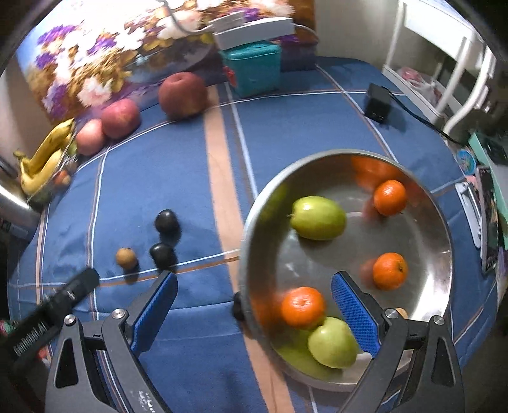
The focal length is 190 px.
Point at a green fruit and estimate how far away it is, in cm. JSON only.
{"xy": [318, 218], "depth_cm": 15.5}
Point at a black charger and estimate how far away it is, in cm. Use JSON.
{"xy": [378, 106], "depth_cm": 21.3}
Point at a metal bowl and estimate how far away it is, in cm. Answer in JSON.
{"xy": [277, 261], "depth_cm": 17.8}
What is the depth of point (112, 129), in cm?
24.6
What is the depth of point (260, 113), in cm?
25.3
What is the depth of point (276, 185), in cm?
17.2
